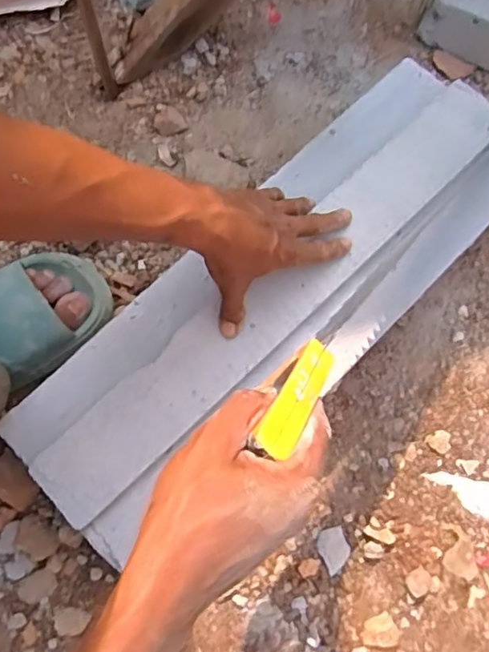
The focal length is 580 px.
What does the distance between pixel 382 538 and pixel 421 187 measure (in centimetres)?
36.7

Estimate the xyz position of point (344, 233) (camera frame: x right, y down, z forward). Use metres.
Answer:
(0.100, -0.093, 0.576)

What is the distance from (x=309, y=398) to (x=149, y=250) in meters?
0.367

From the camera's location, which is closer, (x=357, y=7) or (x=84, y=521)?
(x=84, y=521)

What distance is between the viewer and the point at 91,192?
1.125ft

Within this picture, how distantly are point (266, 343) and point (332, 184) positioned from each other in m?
0.184

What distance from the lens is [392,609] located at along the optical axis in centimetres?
61.5

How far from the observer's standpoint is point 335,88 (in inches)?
28.59

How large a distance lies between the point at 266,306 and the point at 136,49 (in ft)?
1.284

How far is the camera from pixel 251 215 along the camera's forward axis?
1.503 feet

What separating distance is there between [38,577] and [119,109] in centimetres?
54.8

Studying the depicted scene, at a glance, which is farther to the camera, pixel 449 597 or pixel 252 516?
pixel 449 597

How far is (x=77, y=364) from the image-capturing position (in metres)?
0.563

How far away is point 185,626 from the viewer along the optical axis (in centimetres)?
29.3

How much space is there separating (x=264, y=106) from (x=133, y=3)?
229 mm

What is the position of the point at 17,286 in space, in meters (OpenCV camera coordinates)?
(-0.238, -0.042, 0.598)

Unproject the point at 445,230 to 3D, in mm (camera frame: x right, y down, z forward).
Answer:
(205, -99, 592)

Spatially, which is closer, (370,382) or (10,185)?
(10,185)

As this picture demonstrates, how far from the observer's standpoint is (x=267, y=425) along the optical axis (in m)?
0.327

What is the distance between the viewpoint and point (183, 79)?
0.725 metres

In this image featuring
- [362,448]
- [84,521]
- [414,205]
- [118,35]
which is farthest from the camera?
[118,35]

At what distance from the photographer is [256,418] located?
334mm

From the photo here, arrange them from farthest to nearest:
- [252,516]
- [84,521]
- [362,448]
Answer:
[362,448]
[84,521]
[252,516]
